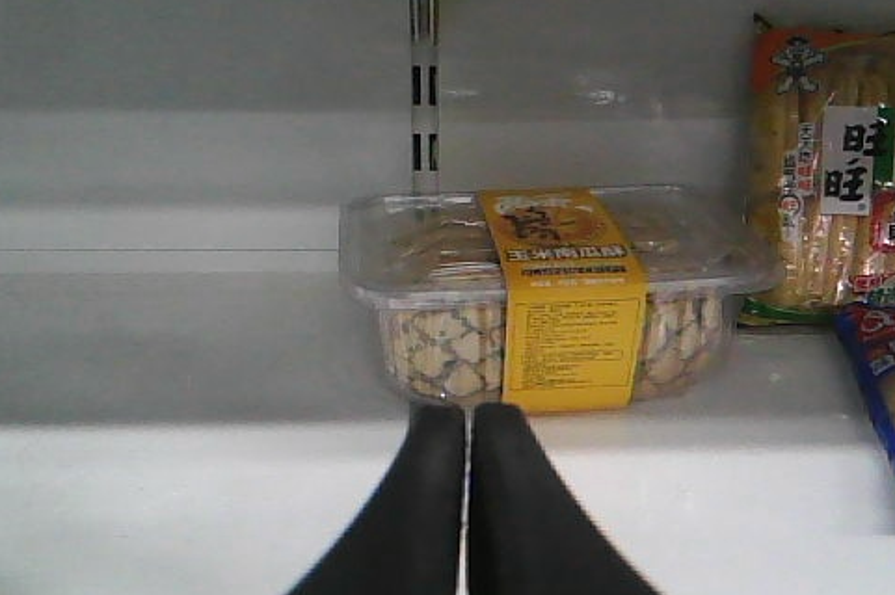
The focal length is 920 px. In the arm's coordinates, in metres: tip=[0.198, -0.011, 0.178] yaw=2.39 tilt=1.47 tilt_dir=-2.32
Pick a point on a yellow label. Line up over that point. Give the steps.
Yellow label: pixel (575, 279)
Where the gripper would land: below the picture
Gap right in the picture ≈ 0.060 m
Gap up in the picture ≈ 0.319 m
Picture right, in the arm's axes = (cos(yaw), sin(yaw)) = (cos(2.39), sin(2.39)) = (-0.731, 0.683)
Picture up, in the arm's axes = (-sin(yaw), cos(yaw)) = (-0.683, -0.731)
Move = gap right · picture right + gap up · picture up = 0.060 · (-0.731, 0.683) + 0.319 · (-0.683, -0.731) = (-0.262, -0.192) m
Goal = tip + move = (0.198, -0.011) + (-0.262, -0.192) = (-0.064, -0.203) m
Distance to move = √((-0.262)² + (-0.192)²) = 0.325 m
Lined up to begin with (within 0.02 m)? 0.325 ≥ 0.02, so no
